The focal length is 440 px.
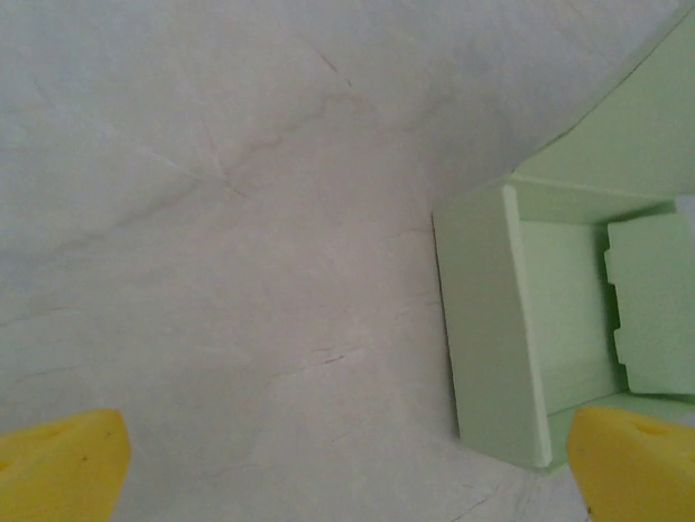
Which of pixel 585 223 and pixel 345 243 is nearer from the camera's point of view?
pixel 345 243

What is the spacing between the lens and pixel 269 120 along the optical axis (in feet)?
0.517

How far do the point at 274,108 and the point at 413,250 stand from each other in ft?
0.259

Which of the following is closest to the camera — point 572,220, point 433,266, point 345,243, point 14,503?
point 14,503

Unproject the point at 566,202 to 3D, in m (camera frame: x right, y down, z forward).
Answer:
(0.103, -0.027, 0.207)

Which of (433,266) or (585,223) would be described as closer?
(433,266)

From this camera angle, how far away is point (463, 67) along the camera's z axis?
22.0cm

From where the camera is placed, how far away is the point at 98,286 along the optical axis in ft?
0.400

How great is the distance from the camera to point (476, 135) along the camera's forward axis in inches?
8.58

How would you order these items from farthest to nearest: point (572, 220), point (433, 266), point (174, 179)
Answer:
point (572, 220), point (433, 266), point (174, 179)

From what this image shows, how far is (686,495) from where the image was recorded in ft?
0.207

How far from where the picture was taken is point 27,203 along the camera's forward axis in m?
0.116

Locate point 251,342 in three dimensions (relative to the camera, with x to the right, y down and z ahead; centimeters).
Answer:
(-3.1, 2.7, 14.3)

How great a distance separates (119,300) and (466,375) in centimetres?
12.9

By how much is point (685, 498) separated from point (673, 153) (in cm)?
17.8

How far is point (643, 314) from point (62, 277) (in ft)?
0.890

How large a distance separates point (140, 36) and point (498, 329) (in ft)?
0.512

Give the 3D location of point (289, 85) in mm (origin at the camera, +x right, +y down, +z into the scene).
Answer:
(-22, -65, 164)

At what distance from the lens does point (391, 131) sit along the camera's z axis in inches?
7.41

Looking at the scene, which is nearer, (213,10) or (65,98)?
(65,98)

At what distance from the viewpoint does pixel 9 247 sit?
0.112 m

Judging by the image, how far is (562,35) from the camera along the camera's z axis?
0.903 ft

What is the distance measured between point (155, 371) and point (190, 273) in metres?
0.030
